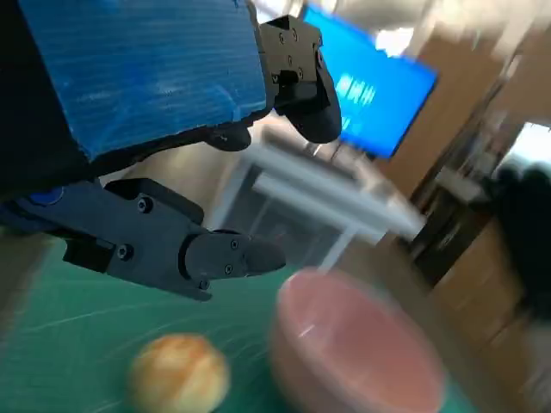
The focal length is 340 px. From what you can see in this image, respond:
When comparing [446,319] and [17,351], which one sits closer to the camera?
[17,351]

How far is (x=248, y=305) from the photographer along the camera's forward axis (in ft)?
1.584

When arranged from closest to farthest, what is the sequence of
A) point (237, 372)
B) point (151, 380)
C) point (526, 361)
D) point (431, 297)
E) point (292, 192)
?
point (151, 380), point (237, 372), point (292, 192), point (526, 361), point (431, 297)

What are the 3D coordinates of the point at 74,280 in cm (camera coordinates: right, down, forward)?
(-21.5, 7.8, 36.0)

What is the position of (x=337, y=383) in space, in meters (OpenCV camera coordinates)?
(0.053, 0.147, 0.283)

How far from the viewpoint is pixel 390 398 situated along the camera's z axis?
1.223 ft

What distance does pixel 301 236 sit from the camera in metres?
1.316

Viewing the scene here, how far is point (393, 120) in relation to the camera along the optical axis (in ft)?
4.092

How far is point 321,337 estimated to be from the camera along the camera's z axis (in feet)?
1.437

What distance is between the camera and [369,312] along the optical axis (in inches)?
17.43

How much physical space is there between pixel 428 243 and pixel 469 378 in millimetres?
1094

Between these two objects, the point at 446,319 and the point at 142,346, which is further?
the point at 446,319

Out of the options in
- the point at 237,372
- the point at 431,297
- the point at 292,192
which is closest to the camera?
the point at 237,372

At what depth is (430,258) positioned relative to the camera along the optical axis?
275.5 centimetres

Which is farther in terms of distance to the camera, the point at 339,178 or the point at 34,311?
the point at 339,178

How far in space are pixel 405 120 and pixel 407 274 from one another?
2.064 meters

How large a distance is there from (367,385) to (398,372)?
0.130ft

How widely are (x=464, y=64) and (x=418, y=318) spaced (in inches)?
79.89

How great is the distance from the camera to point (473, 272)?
2340 mm

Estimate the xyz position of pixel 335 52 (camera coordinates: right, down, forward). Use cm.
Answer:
(19.9, -51.1, 109.5)

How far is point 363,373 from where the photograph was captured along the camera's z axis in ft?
1.346

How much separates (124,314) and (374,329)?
302 millimetres

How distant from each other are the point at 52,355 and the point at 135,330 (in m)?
0.078
